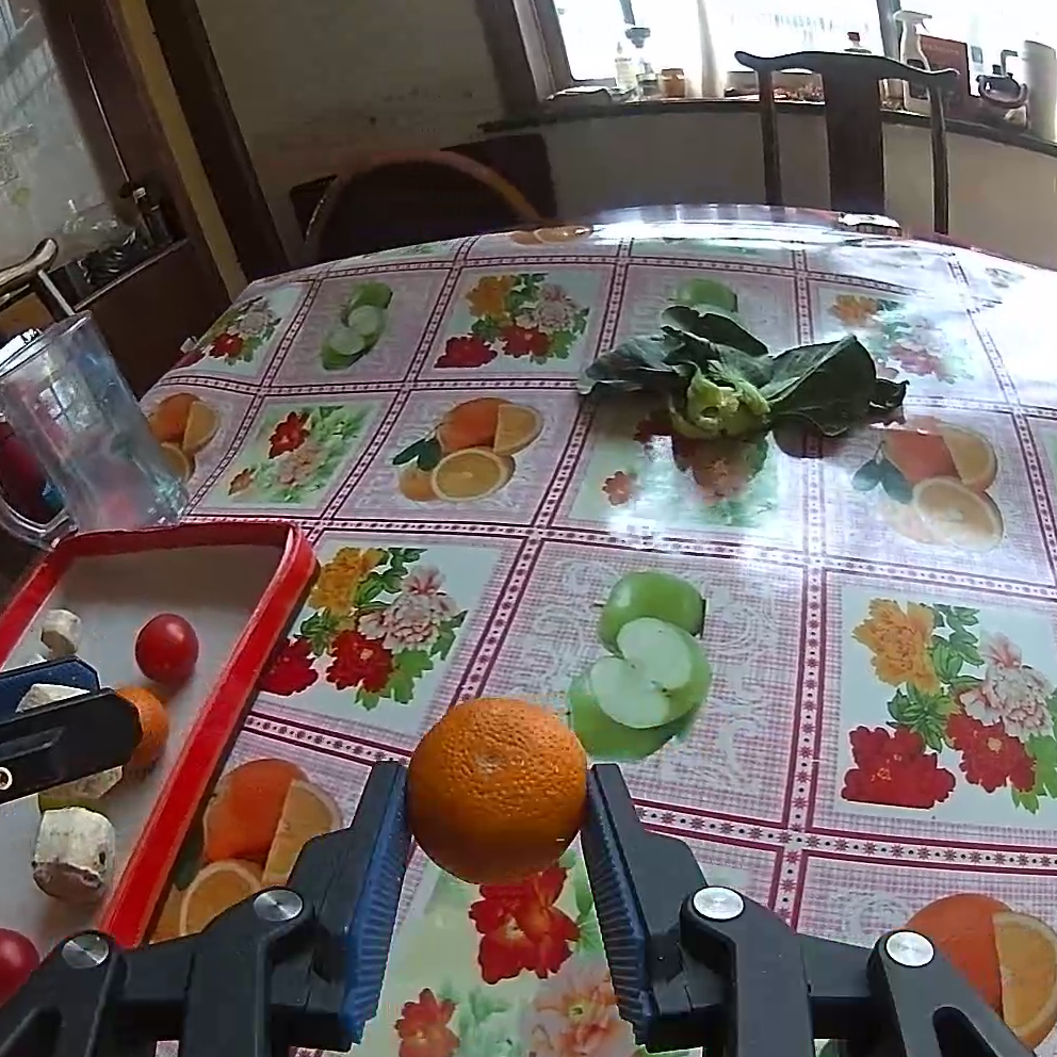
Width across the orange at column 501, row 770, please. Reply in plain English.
My estimate is 3.1 cm.
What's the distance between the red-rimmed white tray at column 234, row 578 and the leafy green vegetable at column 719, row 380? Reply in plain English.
They're about 27.1 cm apart.
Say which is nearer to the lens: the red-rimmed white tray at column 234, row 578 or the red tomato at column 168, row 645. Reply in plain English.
The red tomato, by the look of it.
